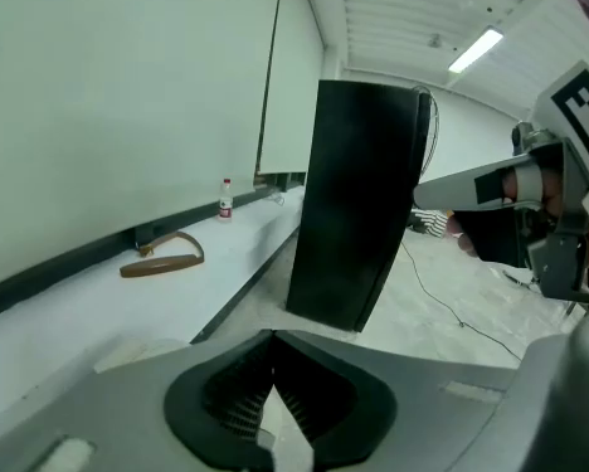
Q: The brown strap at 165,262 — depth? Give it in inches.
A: 18.7
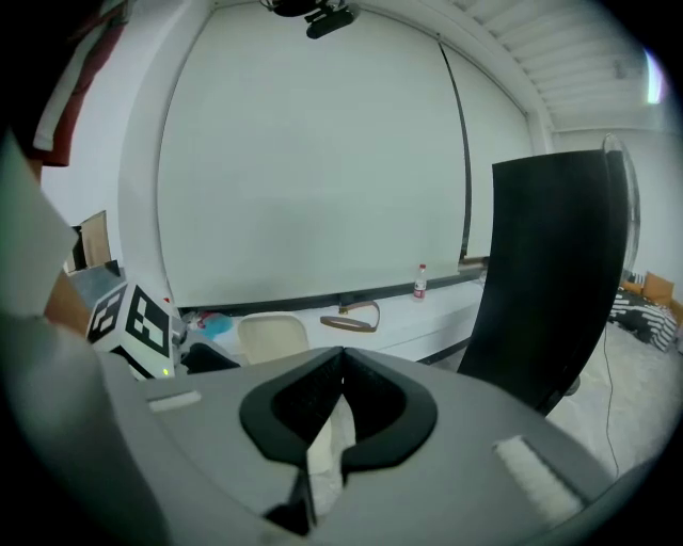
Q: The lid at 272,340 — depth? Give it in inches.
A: 16.4
